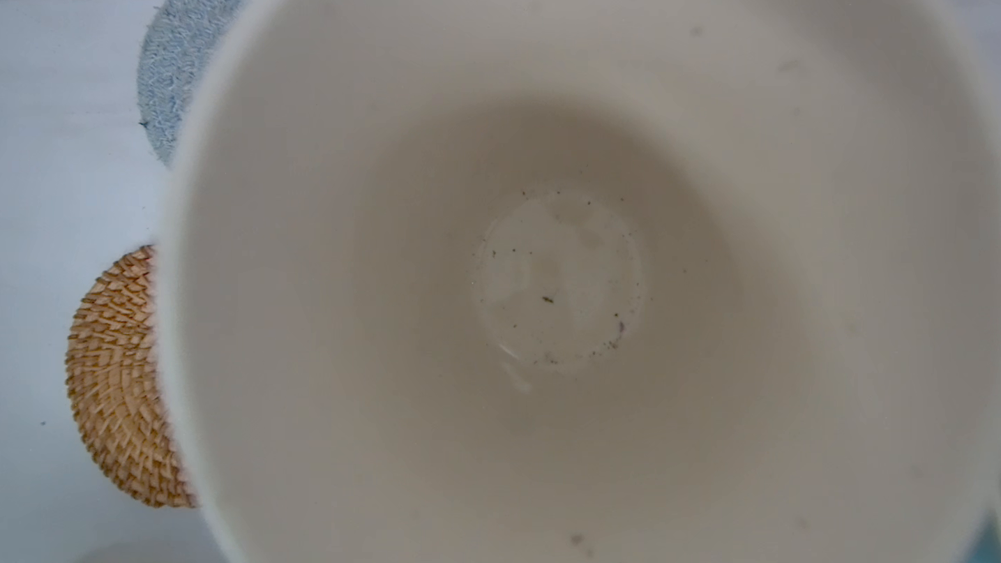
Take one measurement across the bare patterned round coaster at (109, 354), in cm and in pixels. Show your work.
Real size ≈ 9.3 cm
Edge pixels: (102, 274), (140, 501)
Size in pixels = √((140 - 102)² + (501 - 274)²) = 230 px
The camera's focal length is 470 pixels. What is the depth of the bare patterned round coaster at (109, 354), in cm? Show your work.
Depth = focal length × real size / size in pixels = 470 × 9.3 / 230 = 19.0 cm
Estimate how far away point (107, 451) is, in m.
0.200
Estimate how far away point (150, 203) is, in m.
0.204
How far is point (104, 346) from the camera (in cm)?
19.9
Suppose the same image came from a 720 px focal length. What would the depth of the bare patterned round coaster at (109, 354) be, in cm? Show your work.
Depth = focal length × real size / size in pixels = 720 × 9.3 / 230 = 29.1 cm
